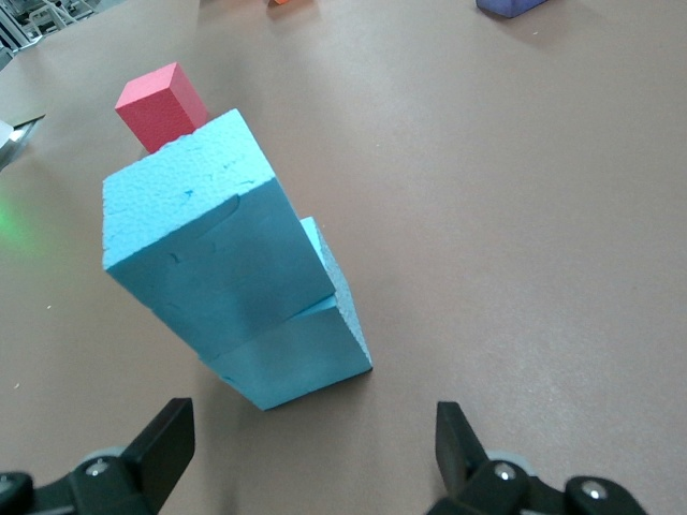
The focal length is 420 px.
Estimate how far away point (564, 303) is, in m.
0.204
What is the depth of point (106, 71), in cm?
70.1
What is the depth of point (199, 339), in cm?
16.3
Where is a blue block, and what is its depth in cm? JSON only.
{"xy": [206, 241], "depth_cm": 13.3}
